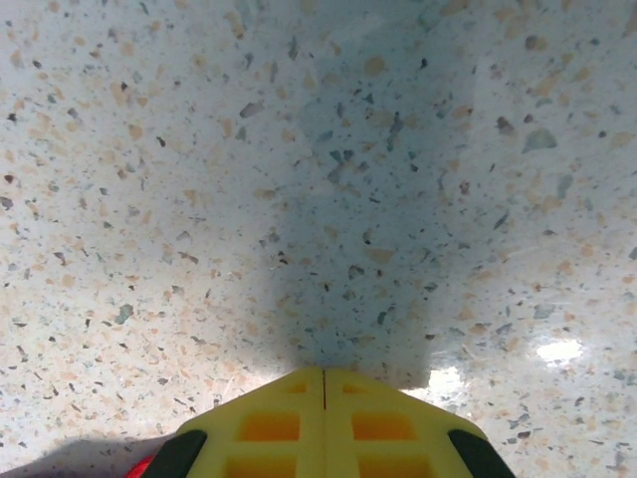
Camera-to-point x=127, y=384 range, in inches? Approximately 4.2 in
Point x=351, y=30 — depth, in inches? Approximately 2.7 in
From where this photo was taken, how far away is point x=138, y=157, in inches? Approximately 3.3 in
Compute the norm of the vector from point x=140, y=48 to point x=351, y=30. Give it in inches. Approximately 1.6 in
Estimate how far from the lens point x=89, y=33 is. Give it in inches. Approximately 3.0 in
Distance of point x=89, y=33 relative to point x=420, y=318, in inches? Approximately 3.5 in
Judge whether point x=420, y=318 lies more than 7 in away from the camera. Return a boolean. False
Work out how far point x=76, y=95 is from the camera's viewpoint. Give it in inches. Approximately 3.2 in
